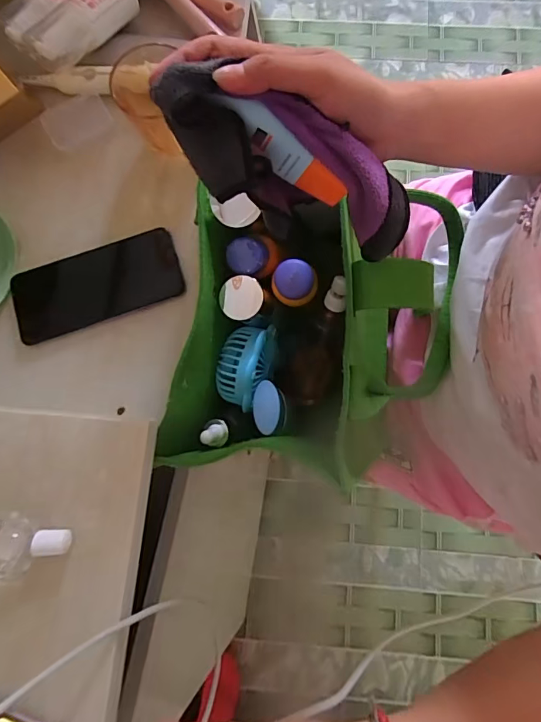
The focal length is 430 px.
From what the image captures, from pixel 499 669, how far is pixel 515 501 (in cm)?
11.6

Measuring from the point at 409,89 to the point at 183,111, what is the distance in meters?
0.14

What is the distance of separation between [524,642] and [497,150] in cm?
36.3

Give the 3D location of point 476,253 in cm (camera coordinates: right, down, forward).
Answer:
(18.9, -10.2, 35.9)

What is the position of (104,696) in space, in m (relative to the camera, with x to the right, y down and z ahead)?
(-0.099, 0.201, 0.334)

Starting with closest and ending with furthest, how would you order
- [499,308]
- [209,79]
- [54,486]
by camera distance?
[209,79]
[499,308]
[54,486]

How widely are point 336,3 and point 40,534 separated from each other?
1368 millimetres

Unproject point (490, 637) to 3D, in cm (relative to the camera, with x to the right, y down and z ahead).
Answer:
(47.0, 54.9, 98.0)

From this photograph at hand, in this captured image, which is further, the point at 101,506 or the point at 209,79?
the point at 101,506

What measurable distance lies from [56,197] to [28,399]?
0.20 meters

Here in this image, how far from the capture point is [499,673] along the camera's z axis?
33.0 cm

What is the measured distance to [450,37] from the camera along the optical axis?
0.99m

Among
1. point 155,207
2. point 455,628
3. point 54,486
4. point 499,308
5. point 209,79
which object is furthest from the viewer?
point 455,628

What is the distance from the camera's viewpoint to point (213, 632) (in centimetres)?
102.2

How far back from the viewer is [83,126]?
0.44 m

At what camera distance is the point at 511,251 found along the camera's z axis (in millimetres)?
266

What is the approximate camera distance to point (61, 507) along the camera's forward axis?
32.9 cm

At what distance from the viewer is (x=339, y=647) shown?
1035mm

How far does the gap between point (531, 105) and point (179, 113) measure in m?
0.25

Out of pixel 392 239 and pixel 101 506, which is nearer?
pixel 392 239

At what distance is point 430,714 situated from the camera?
31.5 centimetres

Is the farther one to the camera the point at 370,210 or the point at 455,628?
the point at 455,628

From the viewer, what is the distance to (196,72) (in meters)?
0.20
